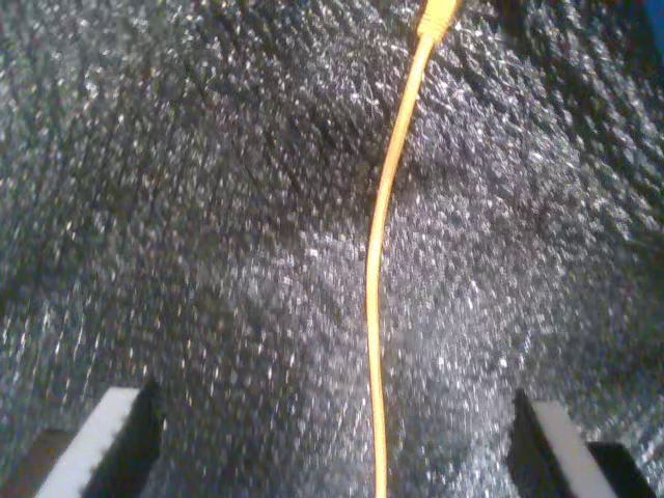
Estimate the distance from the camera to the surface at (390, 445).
Approx. 34.5 centimetres.
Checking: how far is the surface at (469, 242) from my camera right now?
Approx. 32.6 centimetres.
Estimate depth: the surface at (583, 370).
Approx. 34.0 centimetres.
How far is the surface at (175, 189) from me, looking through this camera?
Approx. 31.3 centimetres.
